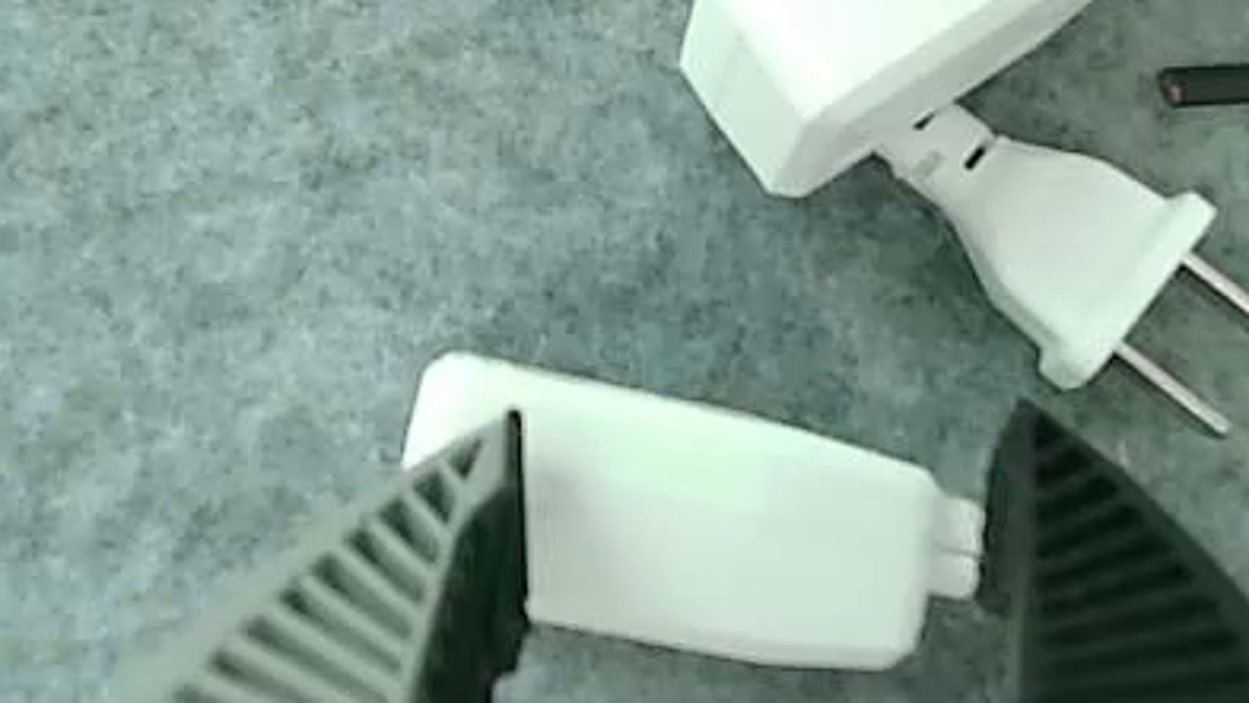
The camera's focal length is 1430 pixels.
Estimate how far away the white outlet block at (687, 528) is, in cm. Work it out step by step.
Real size: about 2.2 cm
Opposite edges: (662, 647), (713, 407)
Size in the image = sqrt((713 - 662)^2 + (647 - 407)^2) = 245 px
Distance = focal length * real size / size in the image = 1430 * 2.2 / 245 = 12.8 cm
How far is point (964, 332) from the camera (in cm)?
16.5
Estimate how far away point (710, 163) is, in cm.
16.3
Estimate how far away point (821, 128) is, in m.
0.136
